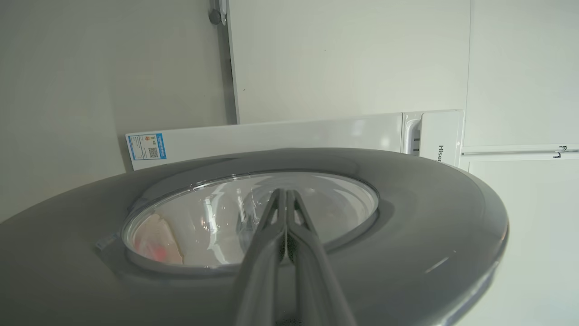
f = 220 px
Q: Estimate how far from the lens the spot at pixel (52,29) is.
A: 432 mm.
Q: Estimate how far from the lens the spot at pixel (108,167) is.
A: 544 mm.
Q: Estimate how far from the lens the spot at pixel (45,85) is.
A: 421 mm.
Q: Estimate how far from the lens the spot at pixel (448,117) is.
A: 348 mm.
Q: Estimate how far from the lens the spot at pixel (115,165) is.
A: 562 mm.
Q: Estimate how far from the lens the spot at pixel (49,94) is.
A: 429 mm.
